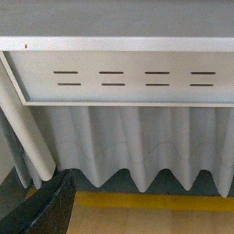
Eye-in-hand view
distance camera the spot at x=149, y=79 around 0.554 meters
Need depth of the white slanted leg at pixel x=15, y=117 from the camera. around 0.625 meters
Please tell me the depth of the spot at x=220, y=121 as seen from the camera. around 0.683 meters
